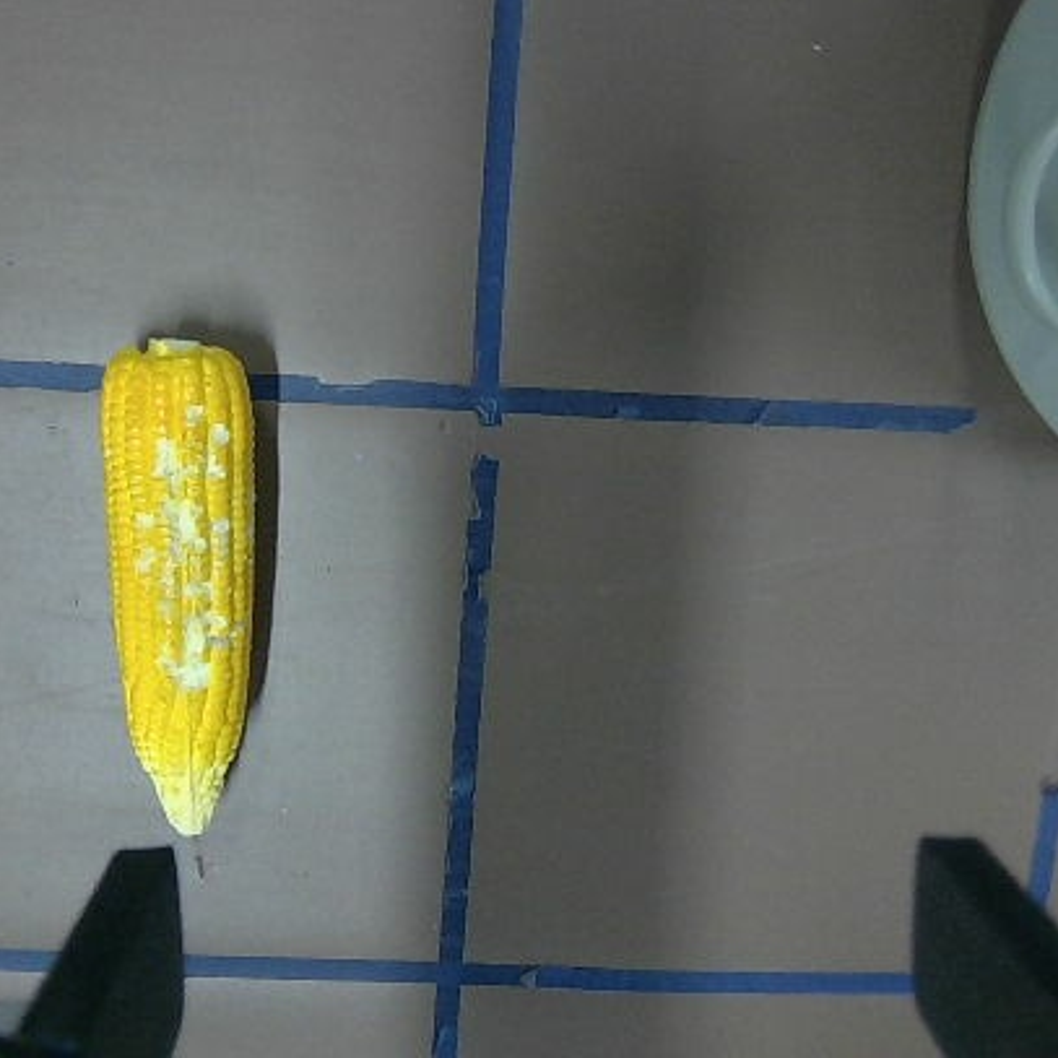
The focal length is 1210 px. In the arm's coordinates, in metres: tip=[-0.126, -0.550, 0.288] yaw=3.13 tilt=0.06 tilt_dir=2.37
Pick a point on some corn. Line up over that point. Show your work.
Corn: at (188, 591)
Going straight down, the gripper lands at: (448, 473)
Offset right in the picture ≈ -0.091 m
Offset up in the picture ≈ -0.029 m
Picture right, in the arm's axes = (cos(yaw), sin(yaw)) = (cos(3.13), sin(3.13)) = (-1.000, 0.012)
Picture up, in the arm's axes = (-sin(yaw), cos(yaw)) = (-0.012, -1.000)
Move = offset right · picture right + offset up · picture up = -0.091 · (-1.000, 0.012) + (-0.029) · (-0.012, -1.000) = (0.091, 0.028) m
Goal = tip + move = (-0.126, -0.550) + (0.091, 0.028) = (-0.035, -0.522) m
Length of the move = √(0.091² + 0.028²) = 0.095 m
Lined up already (within 0.02 m)? 0.095 ≥ 0.02, so no
